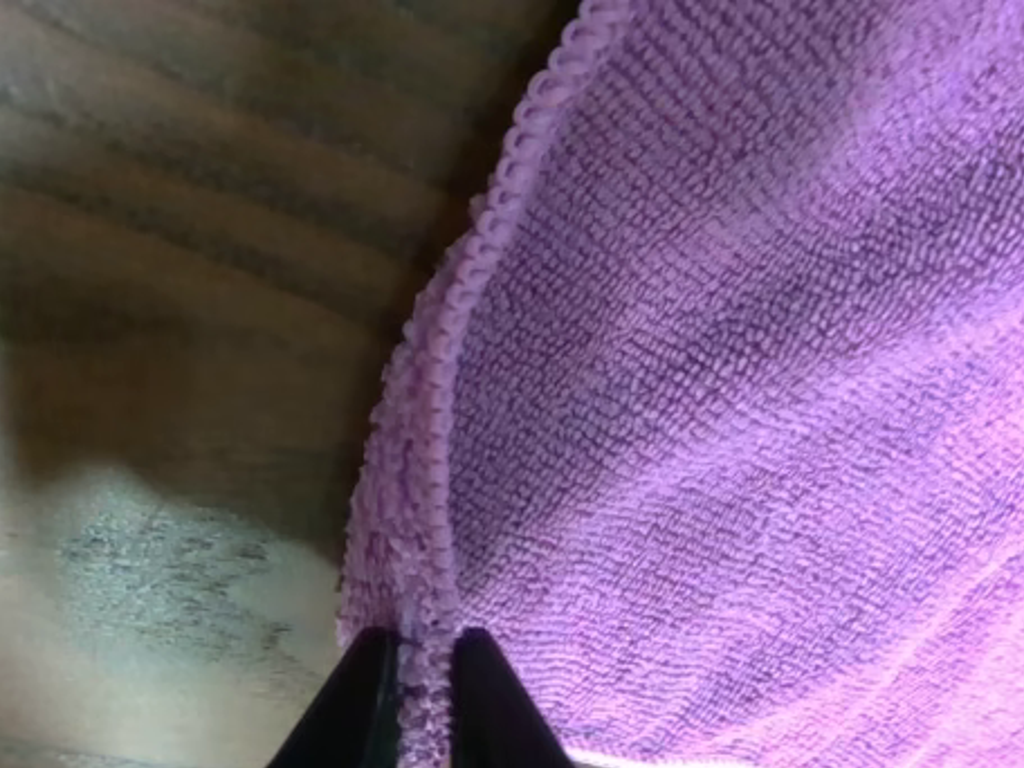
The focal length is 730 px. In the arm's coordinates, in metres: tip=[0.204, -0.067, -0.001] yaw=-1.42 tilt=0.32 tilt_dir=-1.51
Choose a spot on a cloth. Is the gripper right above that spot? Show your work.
Cloth: pixel (751, 459)
Spot straight below the gripper: (411, 664)
Error right in the picture ≈ 0.054 m
Error up in the picture ≈ 0.018 m
Picture right, in the arm's axes = (cos(yaw), sin(yaw)) = (cos(-1.42), sin(-1.42)) = (0.150, -0.989)
Picture up, in the arm's axes = (-sin(yaw), cos(yaw)) = (0.989, 0.150)
Move = error right × picture right + error up × picture up = 0.054 × (0.150, -0.989) + 0.018 × (0.989, 0.150) = (0.026, -0.051) m
Goal = tip + move = (0.204, -0.067) + (0.026, -0.051) = (0.230, -0.118) m
Distance to move = √(0.026² + (-0.051)²) = 0.057 m
Lined up (within 0.02 m)? 0.057 ≥ 0.02, so no
